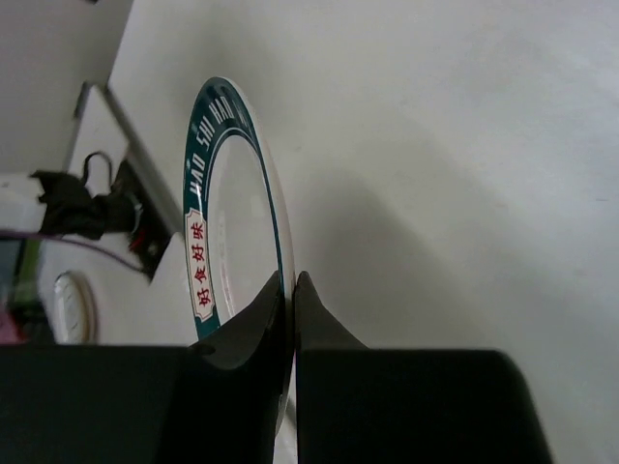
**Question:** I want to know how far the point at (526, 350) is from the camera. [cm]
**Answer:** 26.6

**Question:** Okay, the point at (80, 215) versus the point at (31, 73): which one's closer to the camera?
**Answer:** point at (80, 215)

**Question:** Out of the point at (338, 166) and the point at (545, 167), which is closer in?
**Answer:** point at (545, 167)

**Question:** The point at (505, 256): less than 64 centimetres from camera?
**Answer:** yes

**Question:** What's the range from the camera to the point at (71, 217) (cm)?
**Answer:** 51.0

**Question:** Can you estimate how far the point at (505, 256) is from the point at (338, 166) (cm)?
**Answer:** 16.7

